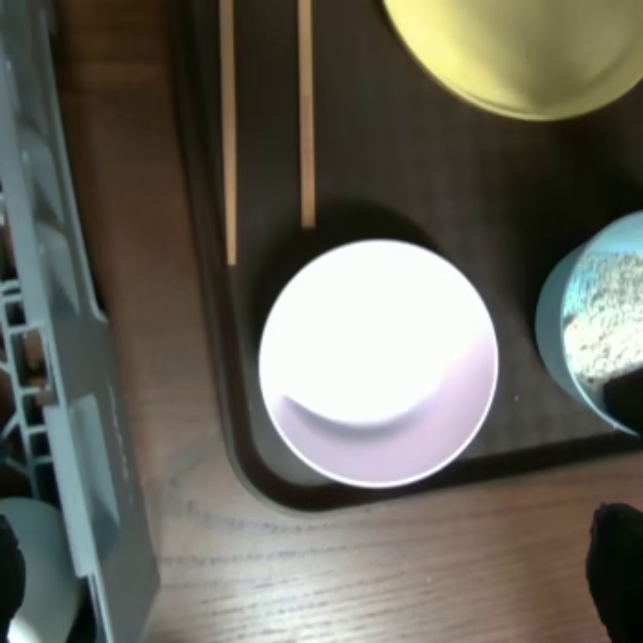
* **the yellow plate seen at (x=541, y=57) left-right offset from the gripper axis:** 14.4 cm to the right
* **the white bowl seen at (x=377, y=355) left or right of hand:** right
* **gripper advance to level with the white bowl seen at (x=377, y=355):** 22.4 cm
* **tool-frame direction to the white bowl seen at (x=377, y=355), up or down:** down
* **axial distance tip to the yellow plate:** 31.4 cm
